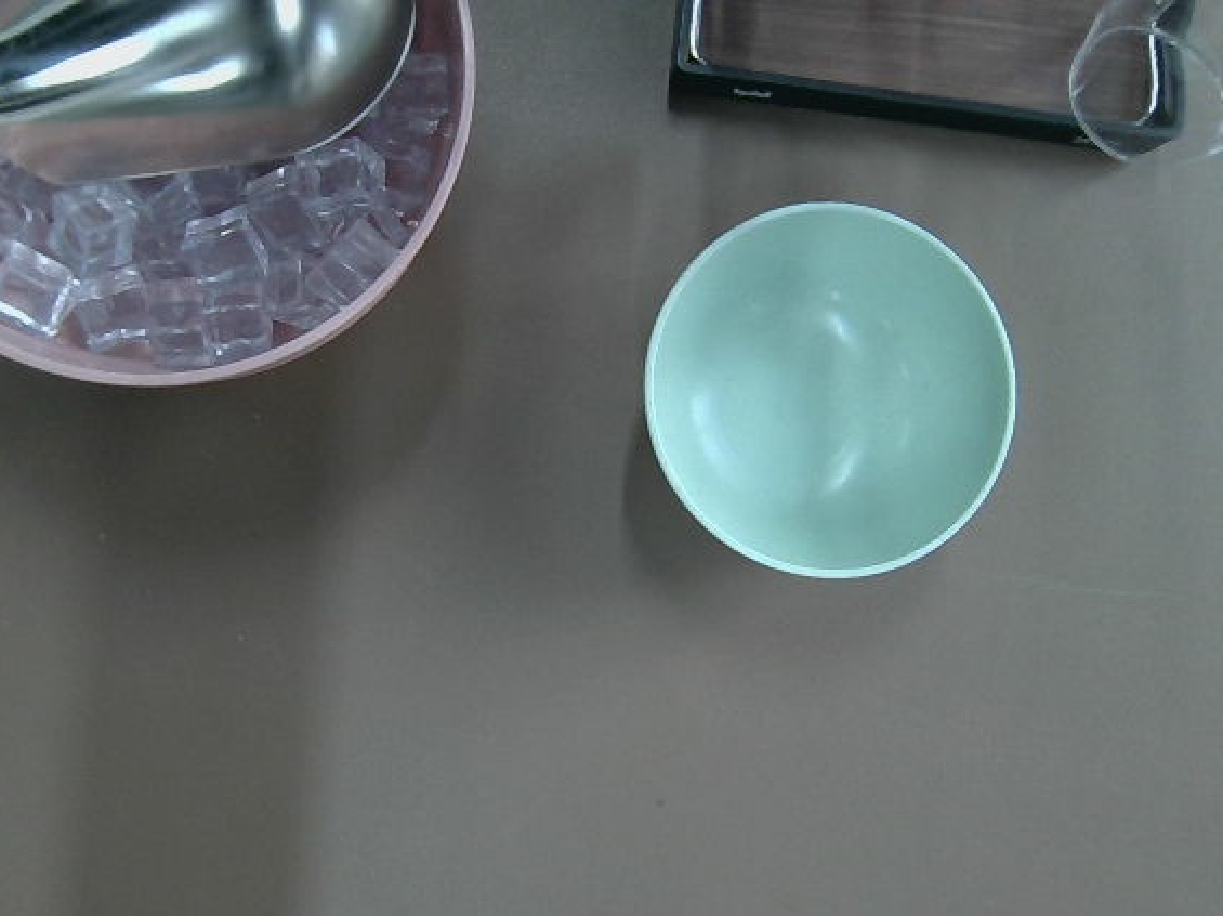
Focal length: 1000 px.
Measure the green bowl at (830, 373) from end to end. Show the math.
Physical size ≈ 13.4 cm
Edge pixels: (830, 204), (830, 577)
Apparent size = 577 - 204 = 373 px
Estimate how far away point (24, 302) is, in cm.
33.2
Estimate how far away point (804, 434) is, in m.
0.404
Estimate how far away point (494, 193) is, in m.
0.407
